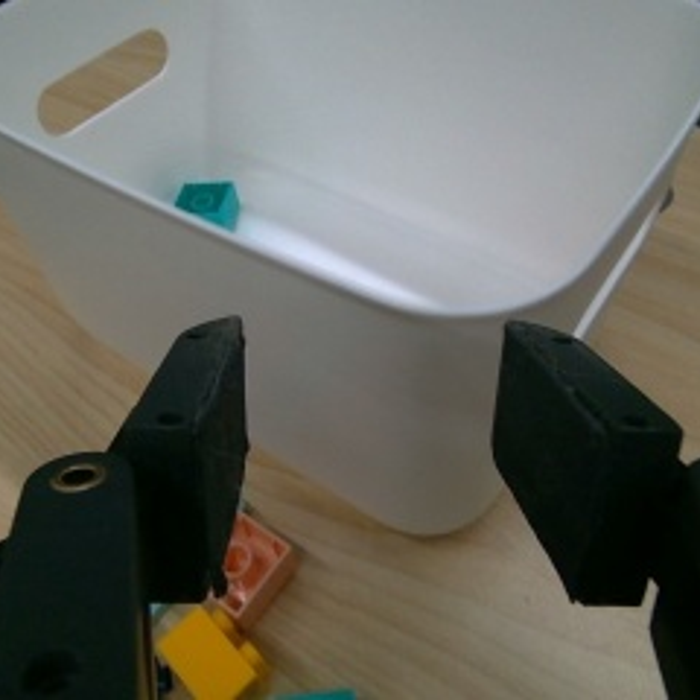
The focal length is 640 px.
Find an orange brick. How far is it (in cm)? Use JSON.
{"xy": [249, 558], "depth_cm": 23.7}
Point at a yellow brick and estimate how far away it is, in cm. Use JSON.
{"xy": [205, 654], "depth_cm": 20.8}
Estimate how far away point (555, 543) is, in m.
0.083
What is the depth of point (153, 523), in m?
0.077
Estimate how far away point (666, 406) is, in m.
0.286
